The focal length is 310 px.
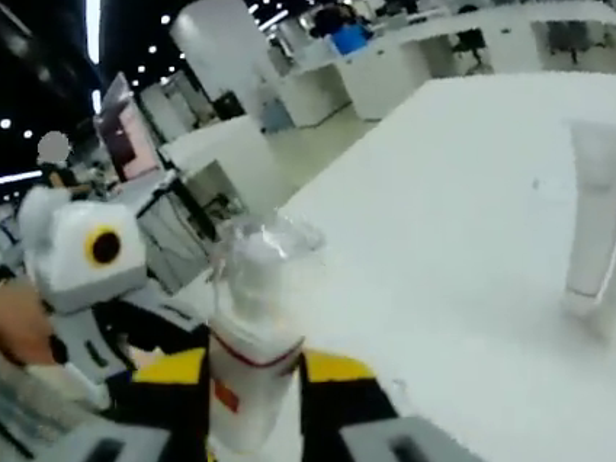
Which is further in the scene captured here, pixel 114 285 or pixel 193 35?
pixel 193 35

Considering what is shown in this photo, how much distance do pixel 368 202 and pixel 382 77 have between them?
2385 mm

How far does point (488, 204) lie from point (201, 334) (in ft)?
1.320

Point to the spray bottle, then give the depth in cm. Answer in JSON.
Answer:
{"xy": [243, 365], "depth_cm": 9.5}

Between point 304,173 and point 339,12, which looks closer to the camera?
point 304,173

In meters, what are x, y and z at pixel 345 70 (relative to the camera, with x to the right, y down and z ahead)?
(0.412, -1.538, 2.655)

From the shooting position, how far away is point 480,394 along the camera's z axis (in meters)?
0.209

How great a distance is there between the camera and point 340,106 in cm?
376.3

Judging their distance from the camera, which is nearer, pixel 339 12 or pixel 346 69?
pixel 346 69

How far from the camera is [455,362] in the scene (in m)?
0.248

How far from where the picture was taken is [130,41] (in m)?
3.593

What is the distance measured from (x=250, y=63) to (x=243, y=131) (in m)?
2.836

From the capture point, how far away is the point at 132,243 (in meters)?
0.177

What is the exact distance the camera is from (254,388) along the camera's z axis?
3.94 inches

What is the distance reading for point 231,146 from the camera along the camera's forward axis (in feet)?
6.377

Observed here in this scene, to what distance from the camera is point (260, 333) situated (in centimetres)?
8.9

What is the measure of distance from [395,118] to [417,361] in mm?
689

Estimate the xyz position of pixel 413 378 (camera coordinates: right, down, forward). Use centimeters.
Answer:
(10.6, 14.0, 25.6)
